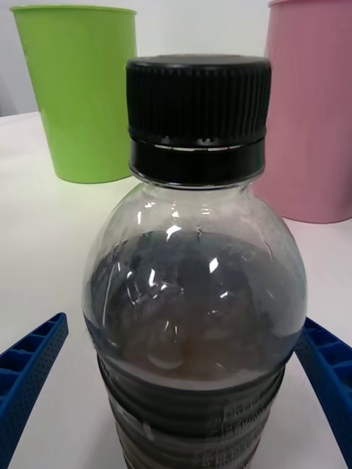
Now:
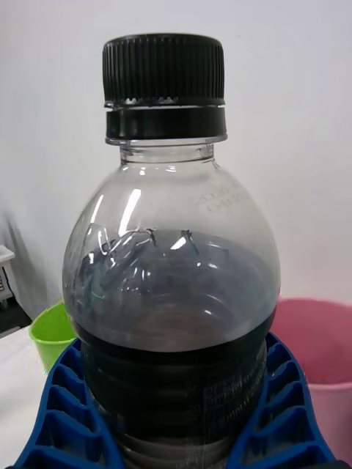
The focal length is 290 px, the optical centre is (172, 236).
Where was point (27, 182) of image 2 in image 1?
out of view
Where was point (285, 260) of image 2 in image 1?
out of view
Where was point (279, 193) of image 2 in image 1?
out of view
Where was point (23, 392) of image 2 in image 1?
out of view
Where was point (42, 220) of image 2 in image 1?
out of view
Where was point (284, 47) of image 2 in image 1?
out of view
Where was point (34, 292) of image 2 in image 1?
out of view
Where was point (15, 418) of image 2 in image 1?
out of view
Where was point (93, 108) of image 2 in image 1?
out of view
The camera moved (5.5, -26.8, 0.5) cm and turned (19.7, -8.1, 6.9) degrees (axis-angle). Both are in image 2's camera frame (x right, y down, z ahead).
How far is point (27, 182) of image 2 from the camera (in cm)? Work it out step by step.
Match in image 1: out of view, so can't triangulate
Depth ≈ 118.8 cm
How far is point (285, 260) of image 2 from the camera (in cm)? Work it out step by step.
Match in image 1: out of view, so can't triangulate
Depth ≈ 43.4 cm
